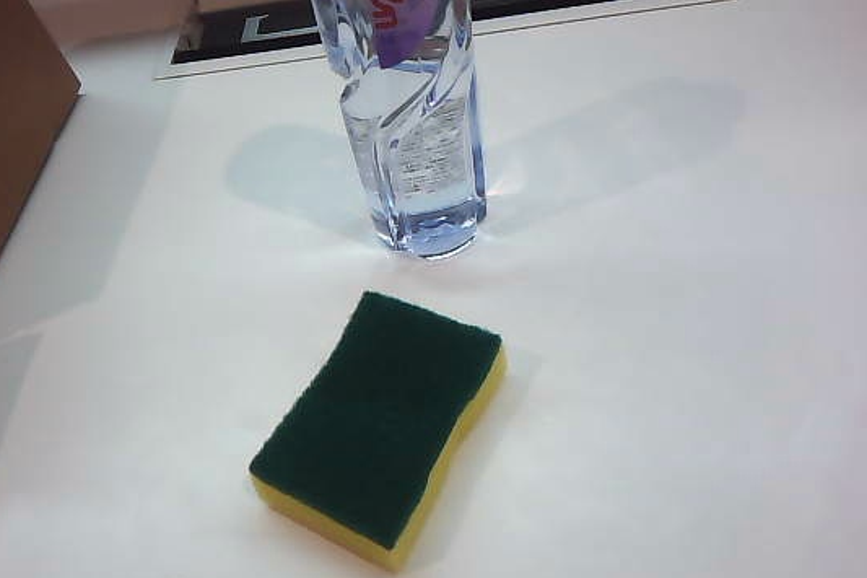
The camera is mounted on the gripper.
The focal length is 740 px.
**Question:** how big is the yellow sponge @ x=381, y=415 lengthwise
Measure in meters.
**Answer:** 0.106

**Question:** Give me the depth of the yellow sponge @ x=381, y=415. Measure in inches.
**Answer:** 12.1

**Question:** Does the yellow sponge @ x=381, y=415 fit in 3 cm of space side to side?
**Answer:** no

